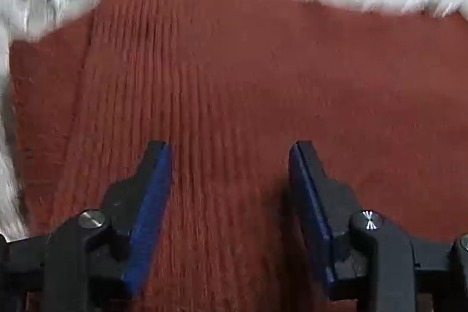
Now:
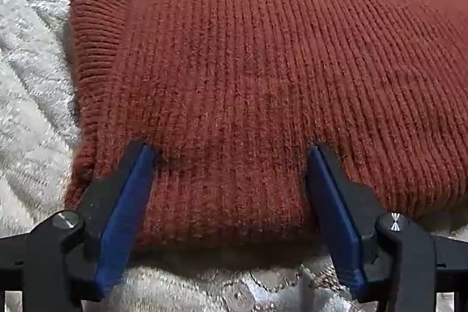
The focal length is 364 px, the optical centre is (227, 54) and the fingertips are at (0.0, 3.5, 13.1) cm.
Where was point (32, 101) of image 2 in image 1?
out of view
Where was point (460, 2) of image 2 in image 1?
[425, 77]
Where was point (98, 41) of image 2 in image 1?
[44, 115]
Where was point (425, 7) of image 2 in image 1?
[390, 85]
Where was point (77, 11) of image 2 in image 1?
[19, 72]
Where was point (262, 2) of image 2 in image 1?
[224, 80]
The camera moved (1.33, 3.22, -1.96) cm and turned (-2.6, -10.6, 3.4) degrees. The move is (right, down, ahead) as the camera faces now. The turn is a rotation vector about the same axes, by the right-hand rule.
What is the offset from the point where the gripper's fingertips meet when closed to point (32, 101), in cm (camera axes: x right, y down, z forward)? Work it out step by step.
In image 1: out of view, so can't triangulate
Depth: about 14.8 cm
Right of the camera: about -8.9 cm
Down from the camera: about 2.1 cm
From the fingertips = (right, down, depth) - fingertips = (-8.9, 2.1, 14.8) - (0.0, 3.5, 13.1) = (-8.9, -1.4, 1.7) cm
Is that point where the fingertips would close? no
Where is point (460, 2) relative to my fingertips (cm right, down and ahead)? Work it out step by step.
In image 1: (425, 77)
Lens distortion: too large to triangulate
Depth: about 19.2 cm
Right of the camera: about 14.6 cm
Down from the camera: about -3.3 cm
From the fingertips = (right, down, depth) - fingertips = (14.6, -3.3, 19.2) - (0.0, 3.5, 13.1) = (14.6, -6.8, 6.1) cm
Is that point where the fingertips would close? no
